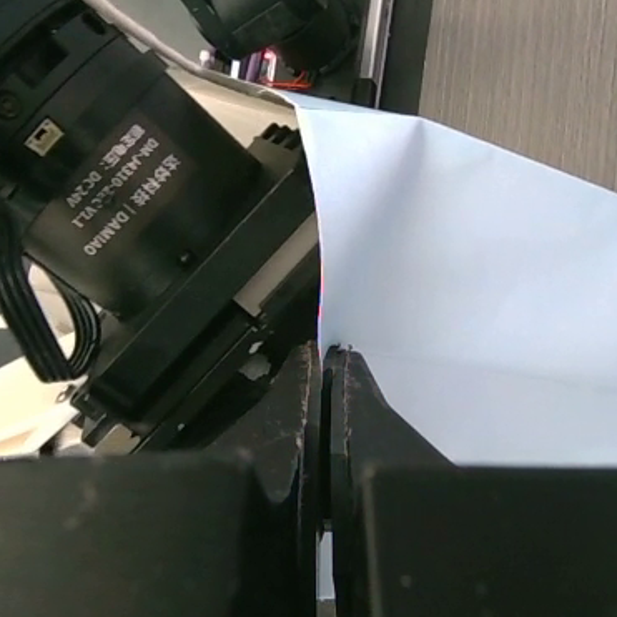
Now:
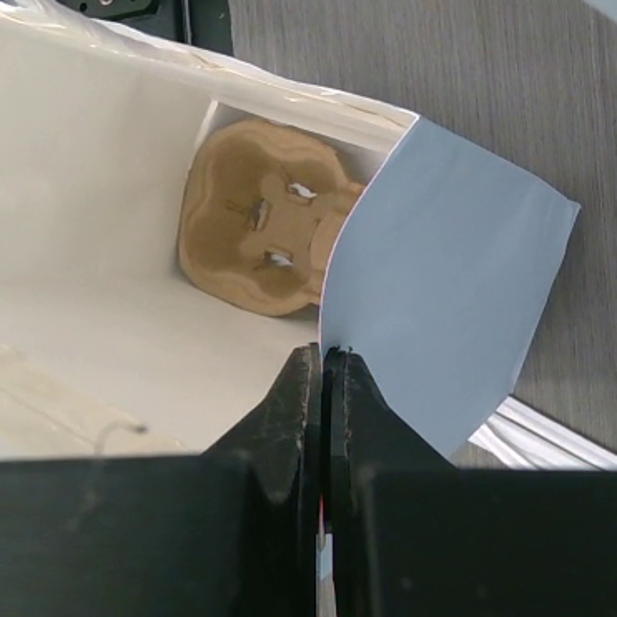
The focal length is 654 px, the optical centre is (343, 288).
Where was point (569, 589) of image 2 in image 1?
on the gripper
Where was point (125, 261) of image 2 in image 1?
hidden
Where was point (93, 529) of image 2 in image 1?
on the gripper
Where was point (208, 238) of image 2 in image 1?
hidden
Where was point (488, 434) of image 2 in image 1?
out of view
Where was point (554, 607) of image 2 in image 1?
on the gripper
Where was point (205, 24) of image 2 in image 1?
hidden
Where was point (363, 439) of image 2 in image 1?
on the gripper
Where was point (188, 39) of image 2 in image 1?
hidden
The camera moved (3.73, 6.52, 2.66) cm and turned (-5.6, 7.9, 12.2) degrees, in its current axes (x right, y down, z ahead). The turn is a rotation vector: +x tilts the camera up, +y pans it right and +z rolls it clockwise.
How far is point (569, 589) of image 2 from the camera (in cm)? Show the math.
In image 1: it moves with the camera, so can't triangulate
Estimated depth ≈ 3.1 cm
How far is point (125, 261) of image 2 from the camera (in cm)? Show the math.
In image 1: hidden, so can't triangulate
Estimated depth ≈ 35.7 cm
